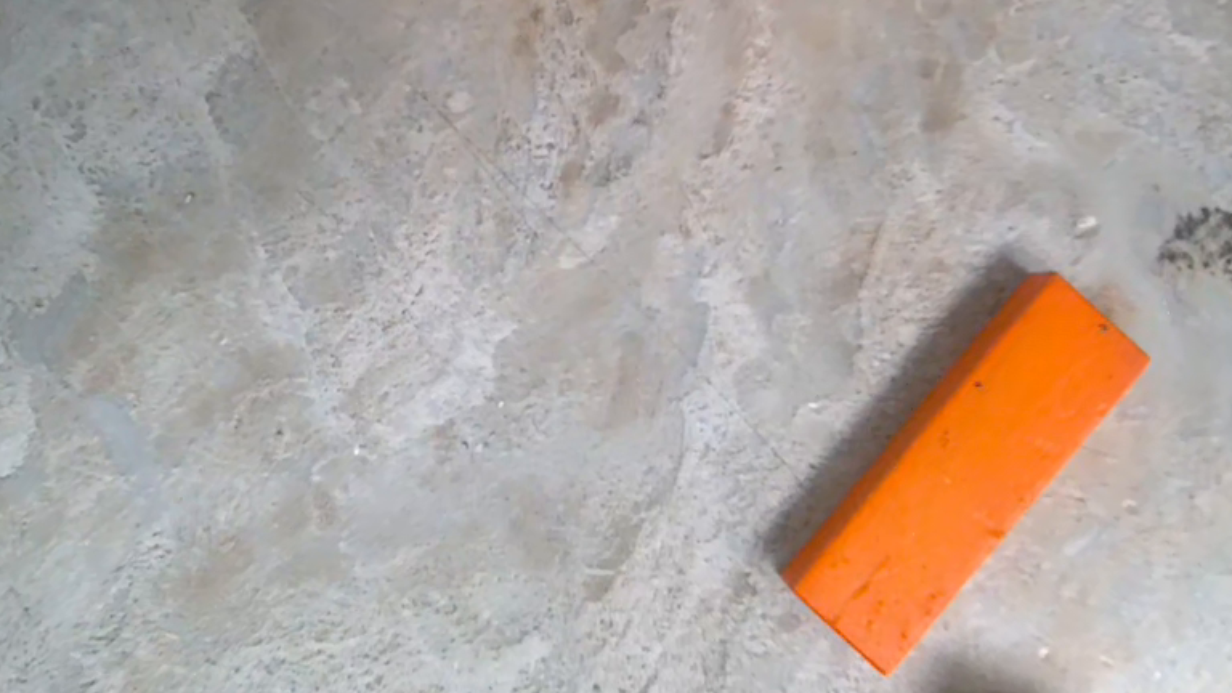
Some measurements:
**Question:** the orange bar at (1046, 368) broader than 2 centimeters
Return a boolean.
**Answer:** true

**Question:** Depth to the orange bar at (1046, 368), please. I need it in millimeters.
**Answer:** approx. 237 millimeters

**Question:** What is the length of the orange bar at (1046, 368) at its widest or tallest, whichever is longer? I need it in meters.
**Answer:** approx. 0.087 meters

